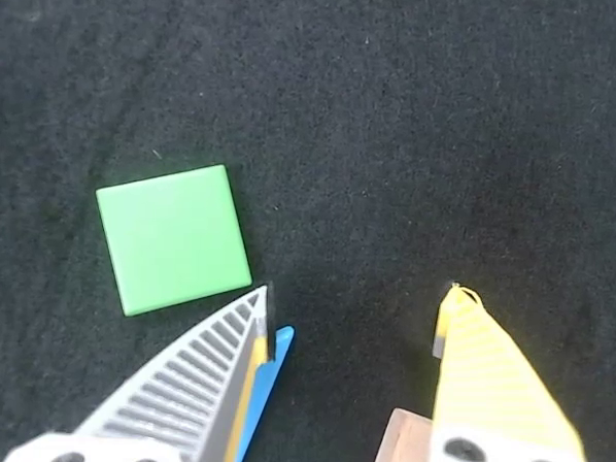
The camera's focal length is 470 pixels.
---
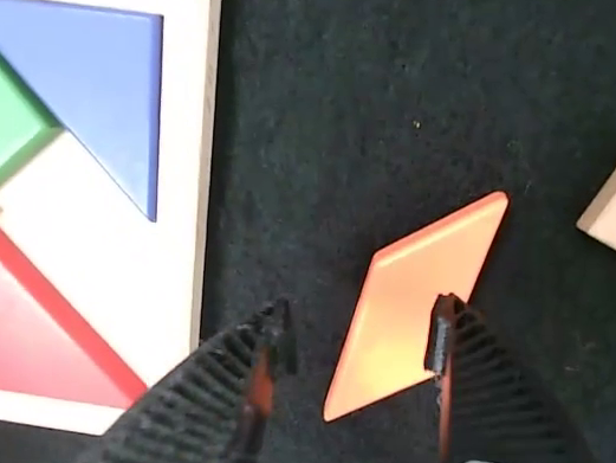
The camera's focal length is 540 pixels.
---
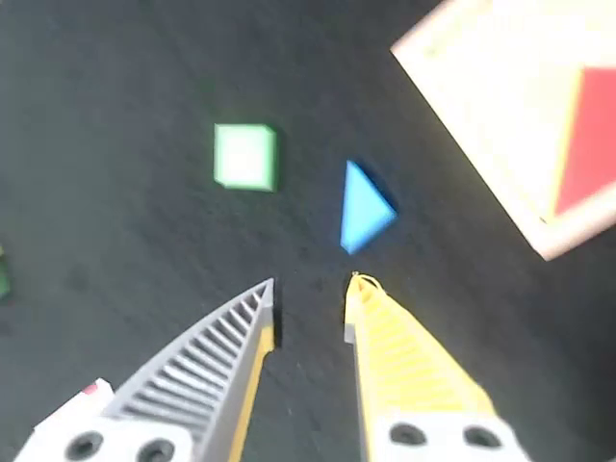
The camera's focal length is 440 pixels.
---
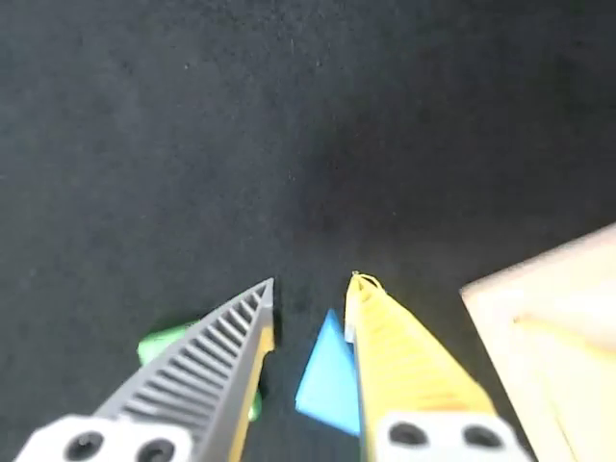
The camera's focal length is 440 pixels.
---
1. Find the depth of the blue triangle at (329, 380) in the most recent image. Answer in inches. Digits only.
5.4
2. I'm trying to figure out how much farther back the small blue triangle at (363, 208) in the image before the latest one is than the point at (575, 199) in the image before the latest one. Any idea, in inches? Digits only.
1.5
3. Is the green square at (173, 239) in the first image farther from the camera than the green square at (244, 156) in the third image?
No.
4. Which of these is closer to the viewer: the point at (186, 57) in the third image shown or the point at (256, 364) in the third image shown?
point at (256, 364) in the third image shown
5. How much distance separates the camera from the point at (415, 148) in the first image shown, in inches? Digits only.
5.9
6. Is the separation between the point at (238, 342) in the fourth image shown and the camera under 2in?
No.
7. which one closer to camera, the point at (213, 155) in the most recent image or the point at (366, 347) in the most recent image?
point at (366, 347) in the most recent image
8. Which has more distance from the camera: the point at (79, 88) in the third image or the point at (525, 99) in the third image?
point at (79, 88) in the third image
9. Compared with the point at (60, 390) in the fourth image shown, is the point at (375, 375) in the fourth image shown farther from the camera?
No.
